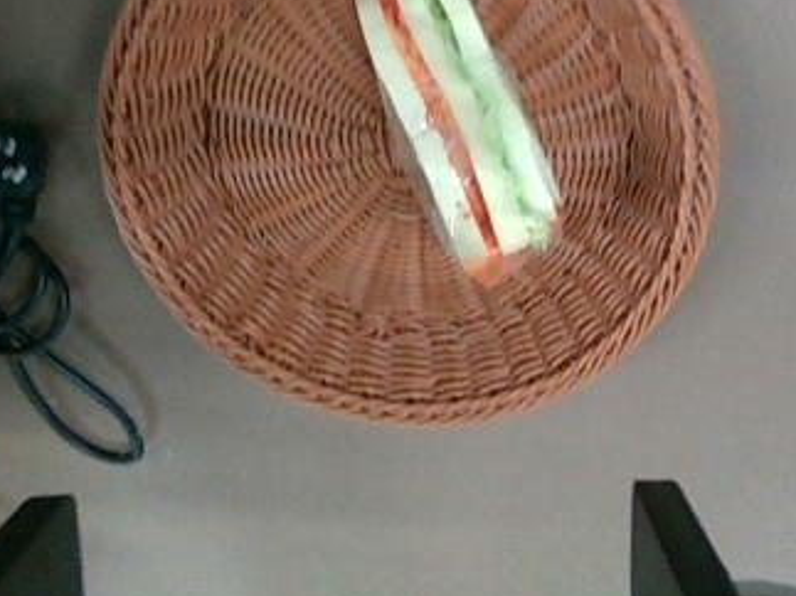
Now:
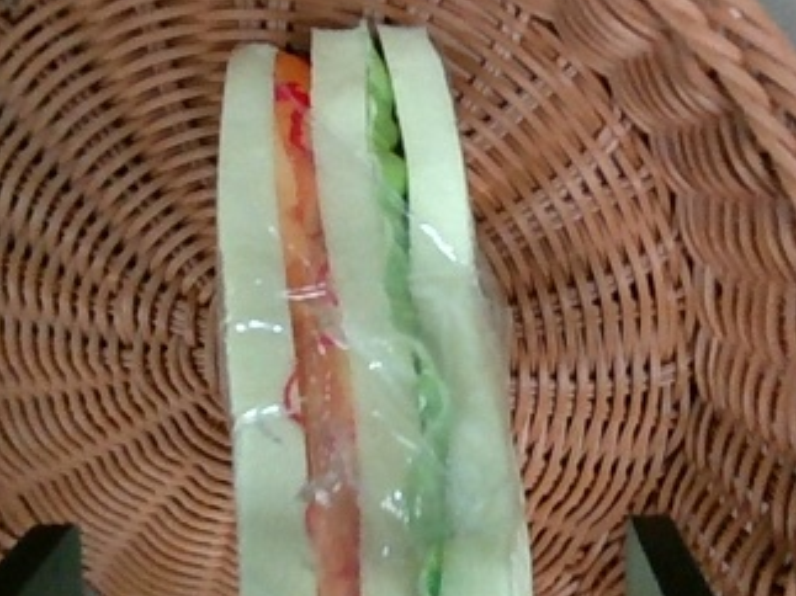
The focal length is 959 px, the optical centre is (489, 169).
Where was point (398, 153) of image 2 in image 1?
[444, 16]
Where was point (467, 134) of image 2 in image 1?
[474, 2]
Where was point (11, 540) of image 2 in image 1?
[308, 294]
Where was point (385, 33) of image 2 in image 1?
out of view
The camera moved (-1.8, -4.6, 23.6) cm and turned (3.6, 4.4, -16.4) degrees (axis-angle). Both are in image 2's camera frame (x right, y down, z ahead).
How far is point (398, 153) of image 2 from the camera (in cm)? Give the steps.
In image 1: (444, 16)
Lens distortion: small
Corrected for the turn = (444, 16) rotated by (-3.6, -4.4, 16.4) degrees = (408, 59)
Shift in y = 59 - 153 = -94 px
Pixels from centre = 59 - 169 = -110 px
Depth = (focal length * move down - pixels from centre * move ahead) / shift = (959 * (-4.6) - (-110) * 23.6) / (-94) = (-4411.4 - (-2596)) / (-94) = -1815.4 / (-94) = 19.3 cm
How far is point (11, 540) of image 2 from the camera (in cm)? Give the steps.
In image 1: (308, 294)
Lens distortion: small
Corrected for the turn = (308, 294) rotated by (-3.6, -4.4, 16.4) degrees = (192, 289)
Shift in y = 289 - 540 = -251 px
Pixels from centre = 289 - 169 = 120 px
Depth = (focal length * move down - pixels from centre * move ahead) / shift = (959 * (-4.6) - 120 * 23.6) / (-251) = (-4411.4 - 2832) / (-251) = -7243.4 / (-251) = 28.9 cm
